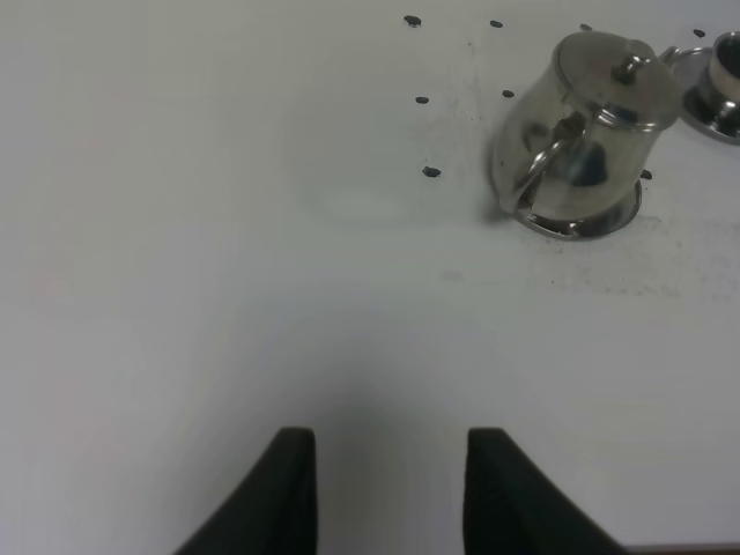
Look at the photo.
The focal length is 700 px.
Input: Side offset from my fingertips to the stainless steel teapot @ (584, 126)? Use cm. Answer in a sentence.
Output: With respect to the gripper tips, the lateral displacement of the stainless steel teapot @ (584, 126) is 10.6 cm right.
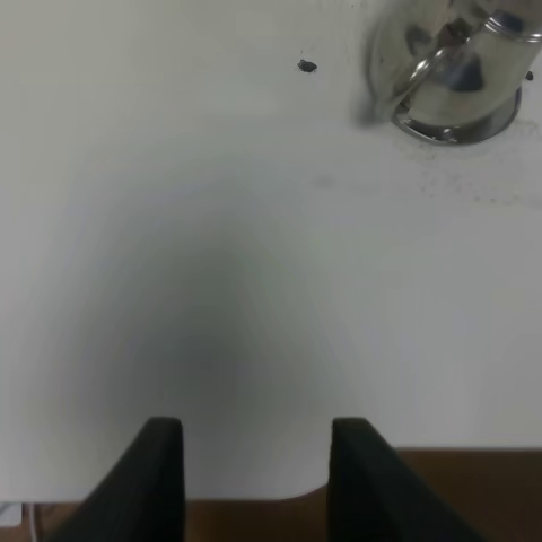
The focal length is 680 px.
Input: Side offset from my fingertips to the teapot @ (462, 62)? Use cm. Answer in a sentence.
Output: With respect to the gripper tips, the lateral displacement of the teapot @ (462, 62) is 11.0 cm right.
